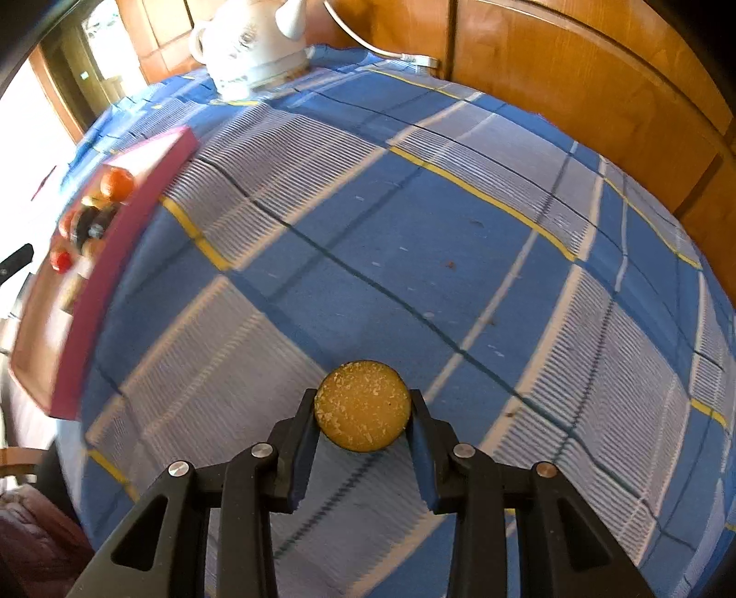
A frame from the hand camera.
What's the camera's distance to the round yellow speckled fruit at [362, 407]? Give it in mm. 100 millimeters
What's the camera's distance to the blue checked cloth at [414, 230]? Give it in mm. 166 millimeters
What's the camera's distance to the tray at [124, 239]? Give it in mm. 164 millimeters
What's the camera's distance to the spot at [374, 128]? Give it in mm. 210 millimeters
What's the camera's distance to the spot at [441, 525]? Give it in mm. 103 millimeters
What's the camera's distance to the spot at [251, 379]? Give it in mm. 134 millimeters
